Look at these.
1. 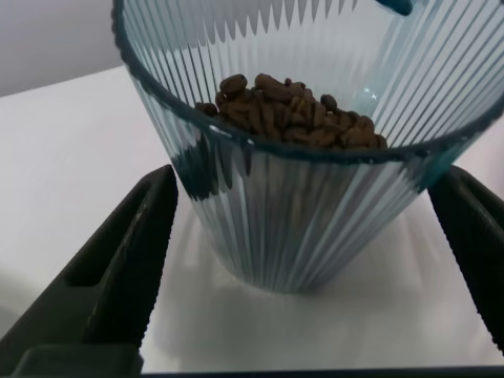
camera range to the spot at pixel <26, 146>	7 inches
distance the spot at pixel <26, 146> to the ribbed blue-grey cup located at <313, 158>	7 inches
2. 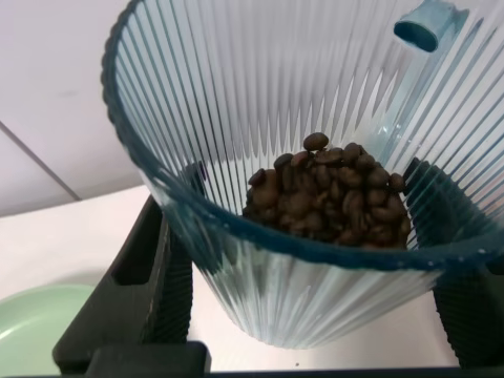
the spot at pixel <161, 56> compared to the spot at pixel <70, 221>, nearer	The spot at pixel <161, 56>
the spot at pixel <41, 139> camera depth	14 inches
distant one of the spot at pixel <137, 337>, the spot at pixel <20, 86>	The spot at pixel <20, 86>
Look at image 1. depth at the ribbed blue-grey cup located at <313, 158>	2 inches
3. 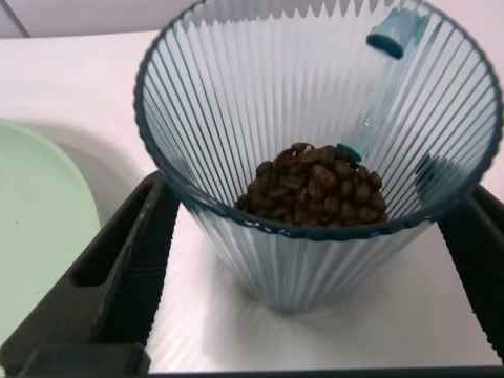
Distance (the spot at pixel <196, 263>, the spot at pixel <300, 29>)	5 inches
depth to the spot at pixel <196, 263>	7 inches
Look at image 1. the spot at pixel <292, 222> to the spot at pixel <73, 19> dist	9 inches
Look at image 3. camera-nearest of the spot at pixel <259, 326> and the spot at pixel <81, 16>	The spot at pixel <259, 326>
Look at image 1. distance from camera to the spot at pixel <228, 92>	5 inches
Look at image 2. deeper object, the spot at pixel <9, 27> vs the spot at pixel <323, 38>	The spot at pixel <9, 27>
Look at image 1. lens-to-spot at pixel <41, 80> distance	9 inches
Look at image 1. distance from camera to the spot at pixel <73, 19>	9 inches
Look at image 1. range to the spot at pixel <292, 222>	3 inches
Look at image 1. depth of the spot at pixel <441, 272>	6 inches
